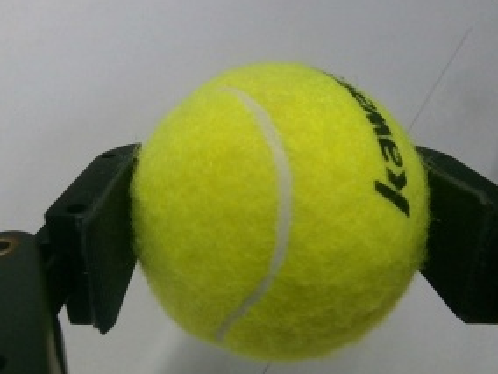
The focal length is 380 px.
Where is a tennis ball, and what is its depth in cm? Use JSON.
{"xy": [279, 190], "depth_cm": 7.2}
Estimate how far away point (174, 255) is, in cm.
8.1
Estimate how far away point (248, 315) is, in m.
0.08
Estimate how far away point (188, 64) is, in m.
0.24
